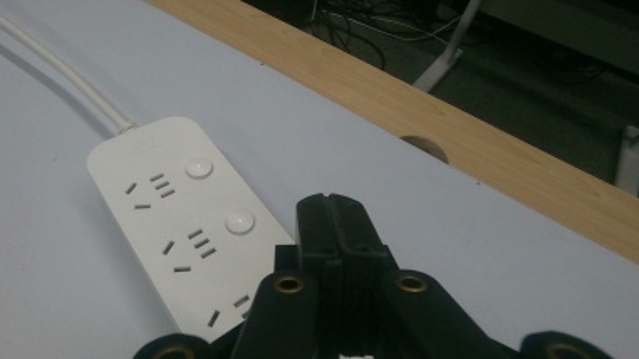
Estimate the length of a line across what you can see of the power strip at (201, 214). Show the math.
Actual size ≈ 6.6 cm
Edges: (137, 255), (248, 185)
Apparent size = √((248 − 137)² + (255 − 185)²) = 131 px
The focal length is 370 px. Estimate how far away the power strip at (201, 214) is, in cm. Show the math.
Distance = focal length × actual size / apparent size = 370 × 6.6 / 131 = 18.6 cm
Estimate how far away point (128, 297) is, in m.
0.189
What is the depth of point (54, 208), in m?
0.213
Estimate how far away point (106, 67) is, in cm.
28.4
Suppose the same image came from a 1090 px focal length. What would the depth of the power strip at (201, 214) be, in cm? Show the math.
Distance = focal length × actual size / apparent size = 1090 × 6.6 / 131 = 54.9 cm
